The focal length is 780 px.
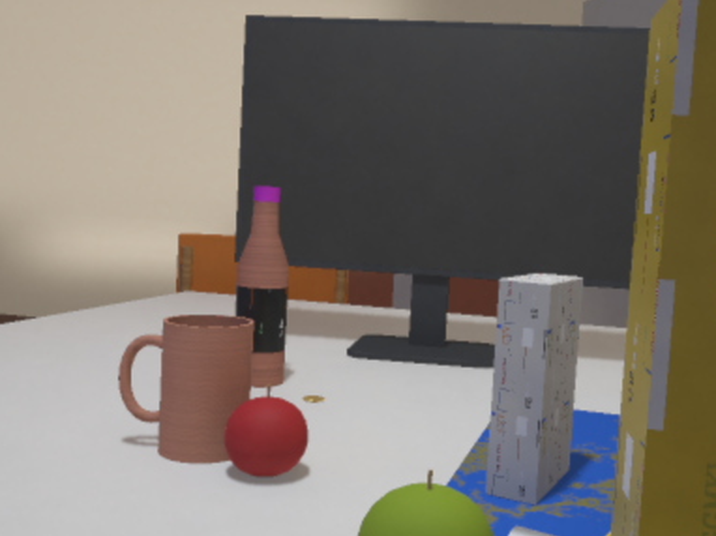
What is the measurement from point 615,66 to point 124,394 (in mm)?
815

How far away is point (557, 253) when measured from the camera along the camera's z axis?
1135 millimetres

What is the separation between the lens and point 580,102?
1116 millimetres

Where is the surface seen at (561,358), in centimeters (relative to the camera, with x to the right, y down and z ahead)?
(15.9, 7.1, 60.3)

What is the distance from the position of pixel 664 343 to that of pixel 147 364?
2.665ft

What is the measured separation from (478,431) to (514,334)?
0.22m

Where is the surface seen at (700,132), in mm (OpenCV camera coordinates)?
(133, -53, 296)

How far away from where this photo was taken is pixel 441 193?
116.0 cm

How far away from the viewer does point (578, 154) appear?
1.12 metres

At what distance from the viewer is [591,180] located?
3.675 feet

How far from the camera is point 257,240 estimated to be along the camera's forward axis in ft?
2.99

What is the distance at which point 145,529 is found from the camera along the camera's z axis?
0.51 meters

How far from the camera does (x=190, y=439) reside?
63.7 cm
